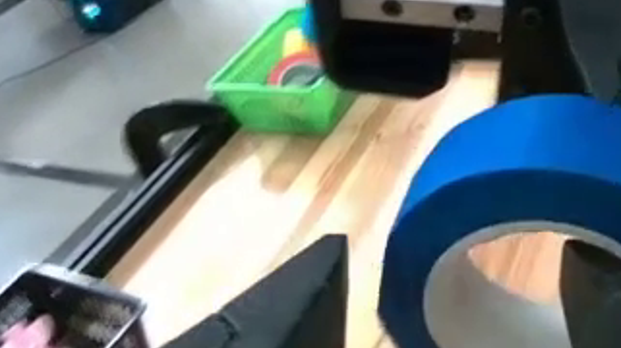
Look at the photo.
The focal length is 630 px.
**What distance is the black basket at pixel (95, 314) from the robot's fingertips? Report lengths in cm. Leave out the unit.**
34.3

